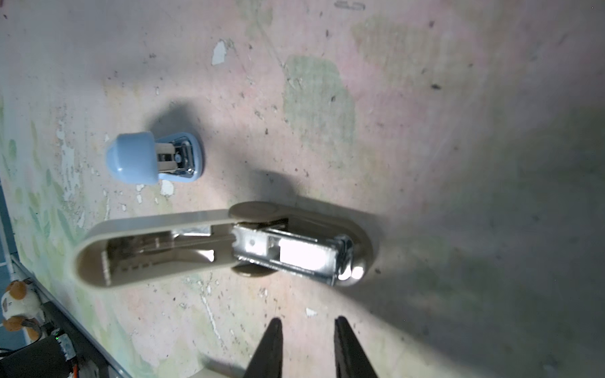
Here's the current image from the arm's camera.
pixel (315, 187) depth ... 4.2 in
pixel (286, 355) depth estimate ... 5.2 in
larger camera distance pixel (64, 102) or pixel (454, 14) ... Pixel (64, 102)
